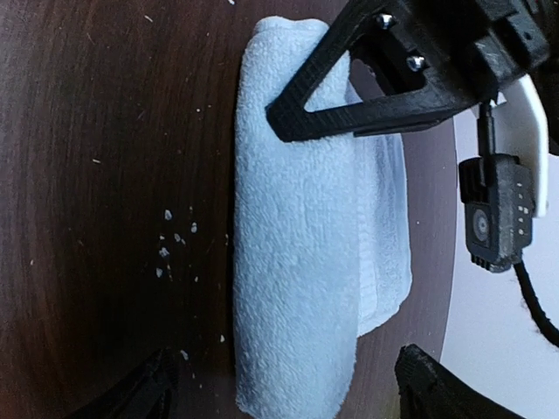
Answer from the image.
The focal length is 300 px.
**What move in the plane perpendicular to the gripper's axis makes the tool tip face the towel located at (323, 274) head-on in cm? Return JSON. Count right and up as positive.**
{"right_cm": 1.4, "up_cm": 1.6}

**Estimate how much forward motion is left before the fingertips come level with the towel. Report lengths in cm. Return JSON.**
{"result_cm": 3.2}

